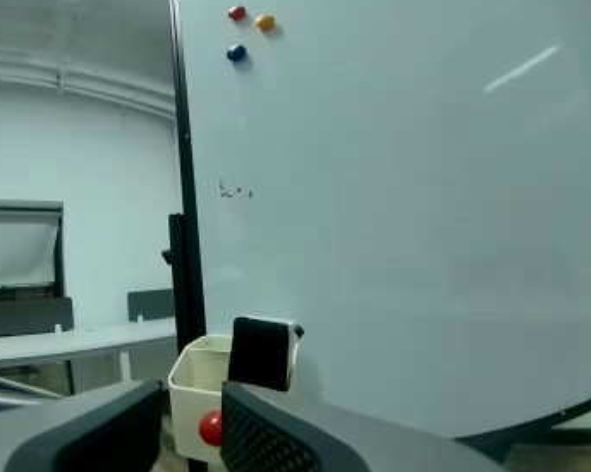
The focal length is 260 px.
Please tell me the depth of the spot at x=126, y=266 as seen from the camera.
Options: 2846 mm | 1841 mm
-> 1841 mm
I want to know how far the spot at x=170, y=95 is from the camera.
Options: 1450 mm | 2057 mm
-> 2057 mm
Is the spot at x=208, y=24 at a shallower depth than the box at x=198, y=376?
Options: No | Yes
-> No
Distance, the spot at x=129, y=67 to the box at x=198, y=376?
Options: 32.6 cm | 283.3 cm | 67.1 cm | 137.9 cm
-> 283.3 cm
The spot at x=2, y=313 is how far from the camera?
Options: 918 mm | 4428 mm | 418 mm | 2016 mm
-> 918 mm
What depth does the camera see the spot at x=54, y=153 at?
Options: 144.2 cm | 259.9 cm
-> 144.2 cm
